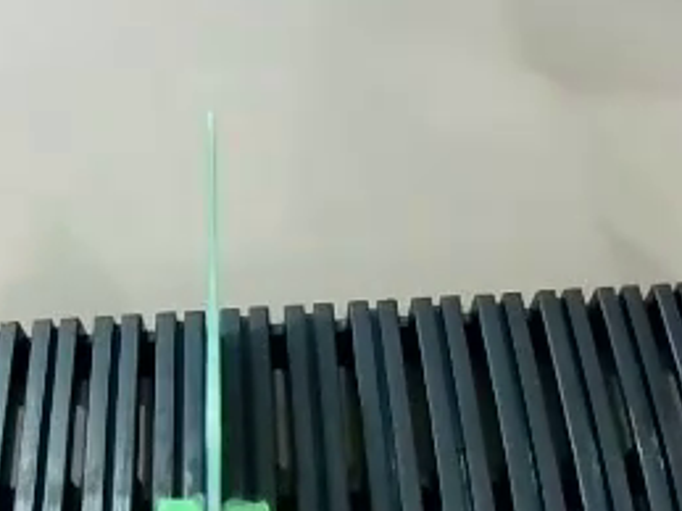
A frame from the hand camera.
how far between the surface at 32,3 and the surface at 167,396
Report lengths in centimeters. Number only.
19.6

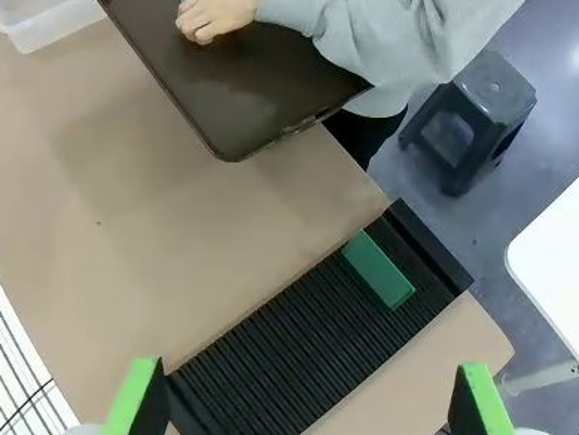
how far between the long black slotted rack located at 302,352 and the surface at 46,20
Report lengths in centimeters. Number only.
72.8

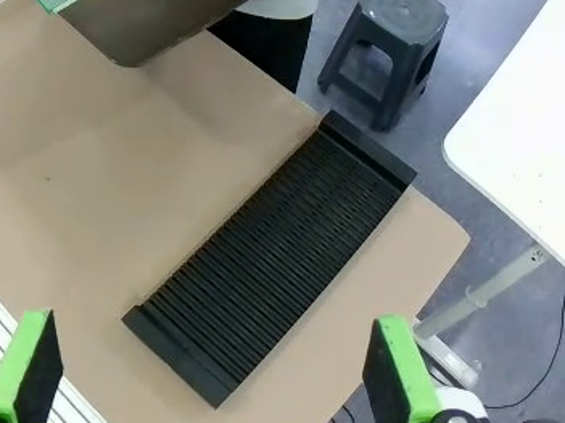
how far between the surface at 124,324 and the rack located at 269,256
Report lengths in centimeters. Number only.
23.3

